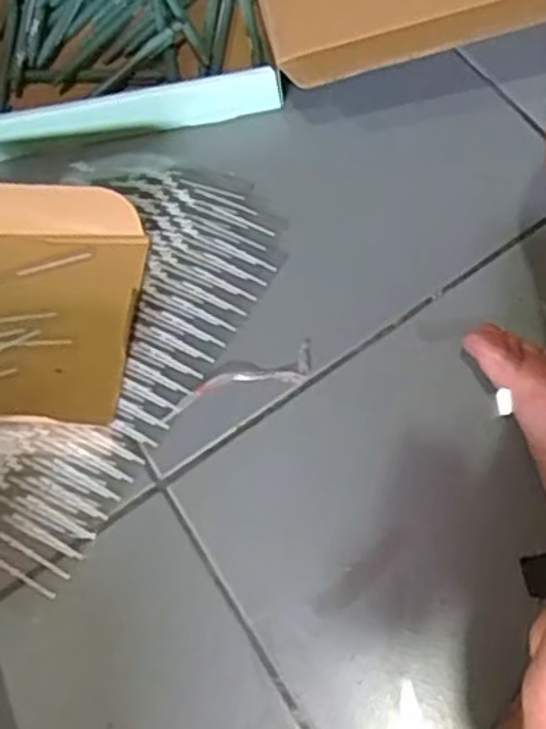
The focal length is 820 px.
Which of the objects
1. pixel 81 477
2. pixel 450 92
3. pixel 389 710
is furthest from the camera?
pixel 450 92

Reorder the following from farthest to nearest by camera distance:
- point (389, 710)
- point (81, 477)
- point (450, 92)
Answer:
point (450, 92)
point (81, 477)
point (389, 710)

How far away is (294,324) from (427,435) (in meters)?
0.133

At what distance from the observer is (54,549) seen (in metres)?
0.590

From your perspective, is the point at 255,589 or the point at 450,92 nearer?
the point at 255,589

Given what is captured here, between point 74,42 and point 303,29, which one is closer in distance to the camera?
point 303,29

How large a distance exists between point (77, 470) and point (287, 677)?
0.201 m

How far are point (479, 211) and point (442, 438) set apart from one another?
0.192 meters

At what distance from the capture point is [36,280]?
25.94 inches

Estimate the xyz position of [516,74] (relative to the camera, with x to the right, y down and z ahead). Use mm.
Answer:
(208, -249, 663)

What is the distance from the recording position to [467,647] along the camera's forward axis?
0.531 m

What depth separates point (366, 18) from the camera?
0.633 m

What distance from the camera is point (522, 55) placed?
654 millimetres

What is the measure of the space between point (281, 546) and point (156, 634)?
0.095 metres

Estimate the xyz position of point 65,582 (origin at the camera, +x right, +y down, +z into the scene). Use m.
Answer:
(-0.133, 0.140, 0.582)

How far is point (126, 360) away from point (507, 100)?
0.381 metres

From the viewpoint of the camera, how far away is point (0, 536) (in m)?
0.598

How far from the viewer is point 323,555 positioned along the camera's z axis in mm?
559

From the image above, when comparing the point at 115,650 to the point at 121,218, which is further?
the point at 121,218

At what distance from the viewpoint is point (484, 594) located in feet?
1.761

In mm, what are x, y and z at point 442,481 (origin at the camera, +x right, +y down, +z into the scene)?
(117, 79, 560)

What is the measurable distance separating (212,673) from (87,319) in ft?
0.875

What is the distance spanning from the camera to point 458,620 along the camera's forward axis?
53.7cm
